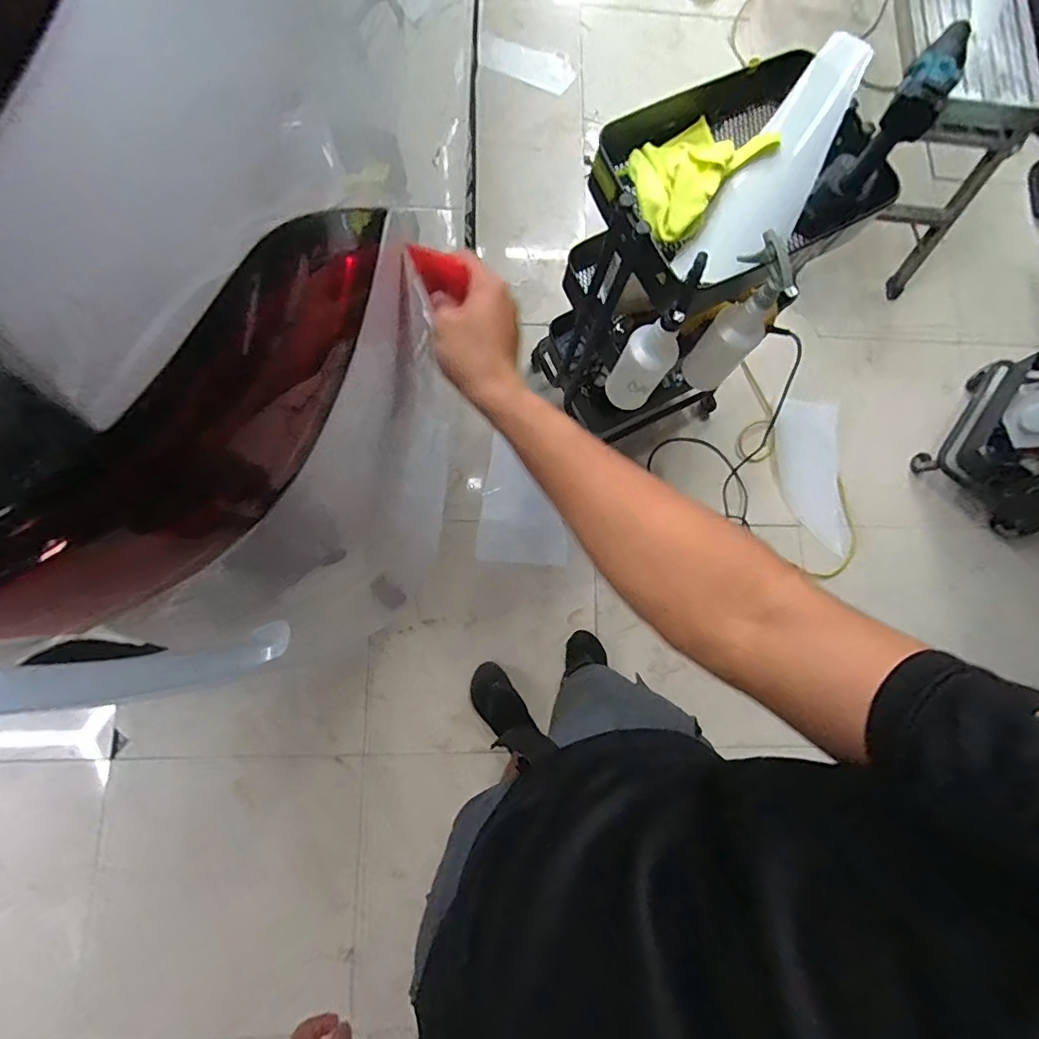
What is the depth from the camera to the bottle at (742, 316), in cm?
85.7
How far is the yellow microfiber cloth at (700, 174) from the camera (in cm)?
83.4
